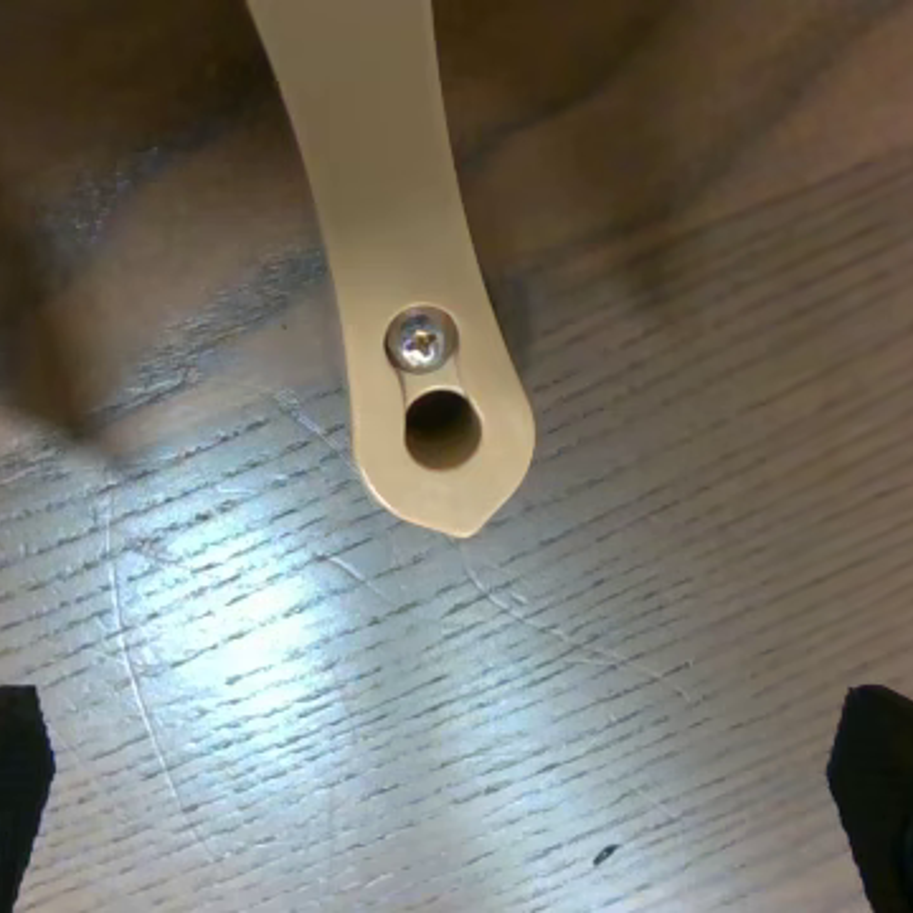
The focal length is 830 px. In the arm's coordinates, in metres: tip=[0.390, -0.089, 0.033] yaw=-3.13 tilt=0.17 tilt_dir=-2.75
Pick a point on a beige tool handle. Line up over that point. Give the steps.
Beige tool handle: at (445, 432)
Where the gripper would land: (392, 570)
Gap right in the picture ≈ 0.006 m
Gap up in the picture ≈ 0.028 m
Picture right, in the arm's axes = (cos(yaw), sin(yaw)) = (cos(-3.13), sin(-3.13)) = (-1.000, -0.012)
Picture up, in the arm's axes = (-sin(yaw), cos(yaw)) = (0.012, -1.000)
Move = gap right · picture right + gap up · picture up = 0.006 · (-1.000, -0.012) + 0.028 · (0.012, -1.000) = (-0.006, -0.028) m
Goal = tip + move = (0.390, -0.089) + (-0.006, -0.028) = (0.384, -0.117) m
Distance to move = √((-0.006)² + (-0.028)²) = 0.029 m
Lined up to begin with (within 0.02 m)? 0.029 ≥ 0.02, so no
